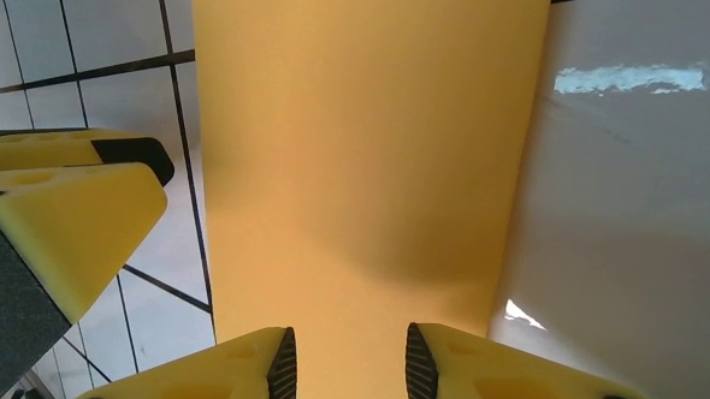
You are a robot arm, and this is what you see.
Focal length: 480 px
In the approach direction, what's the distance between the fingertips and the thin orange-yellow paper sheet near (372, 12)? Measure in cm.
Approximately 4.2 centimetres.
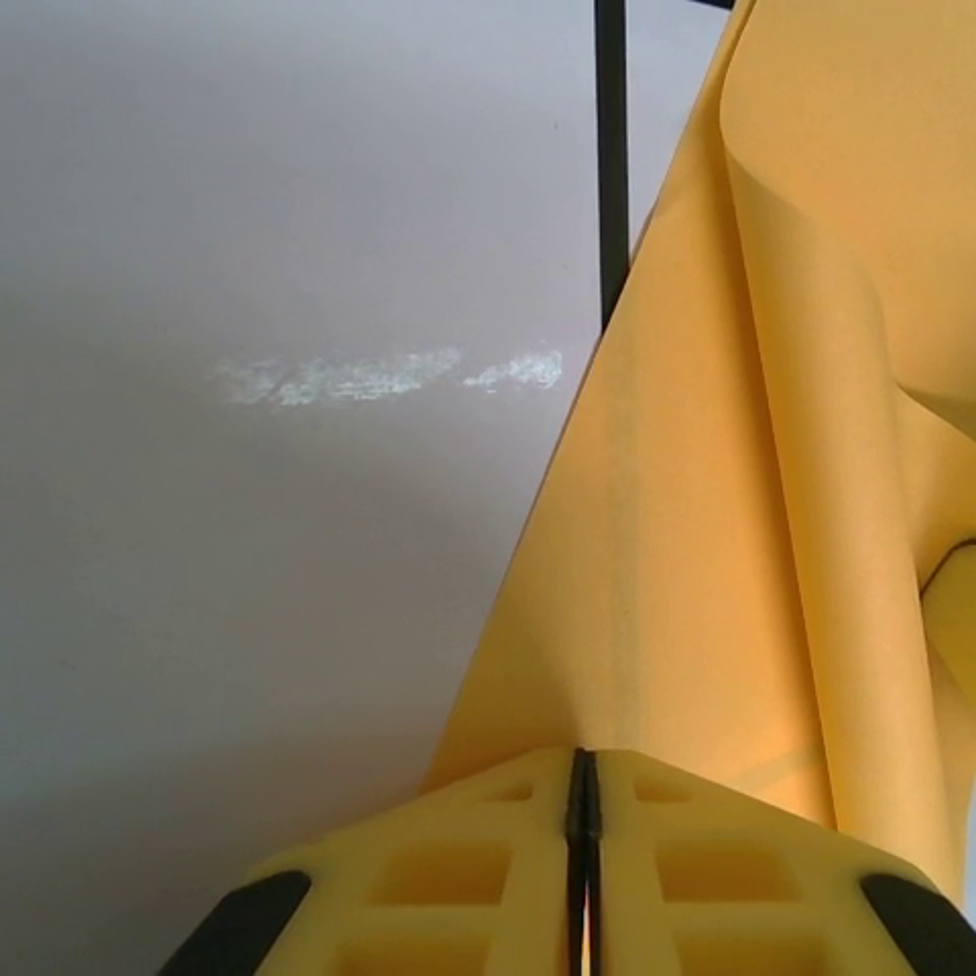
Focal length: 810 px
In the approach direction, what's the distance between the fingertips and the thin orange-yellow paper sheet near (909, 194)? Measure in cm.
Approximately 5.2 centimetres.
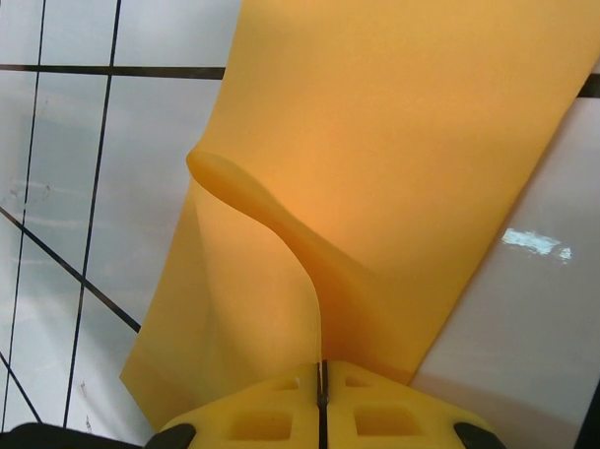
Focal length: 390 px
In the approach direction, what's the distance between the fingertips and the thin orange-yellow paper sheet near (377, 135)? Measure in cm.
Approximately 2.2 centimetres.
